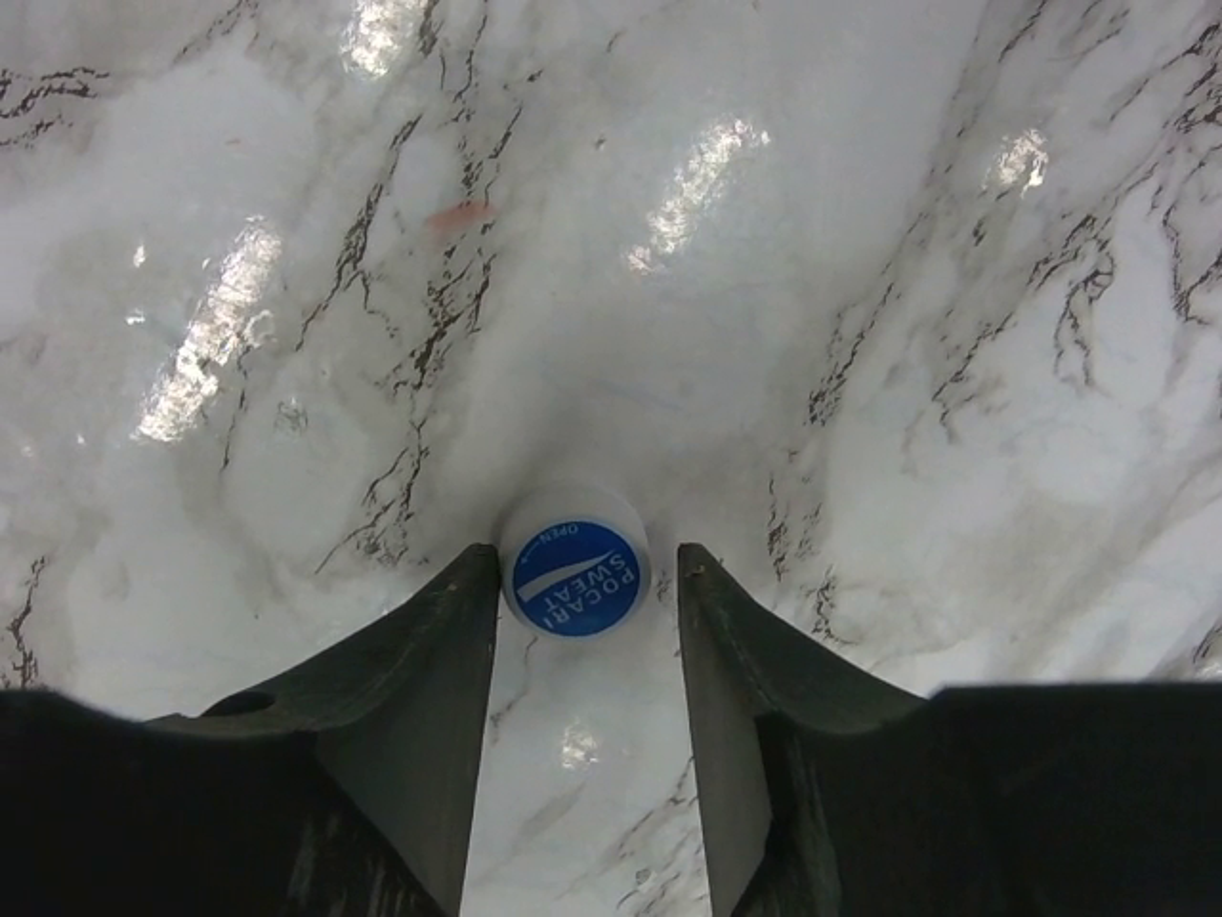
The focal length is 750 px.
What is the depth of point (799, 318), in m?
0.149
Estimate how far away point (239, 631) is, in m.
0.156
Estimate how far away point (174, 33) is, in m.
0.123
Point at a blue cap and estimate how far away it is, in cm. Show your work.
Position in the image: (579, 583)
Endpoints: (512, 589), (640, 568)
Size in pixels = sqrt((640 - 512)^2 + (589 - 568)^2) = 130 px
True size ≈ 2.4 cm
Depth = focal length * true size / size in pixels = 750 * 2.4 / 130 = 13.8 cm
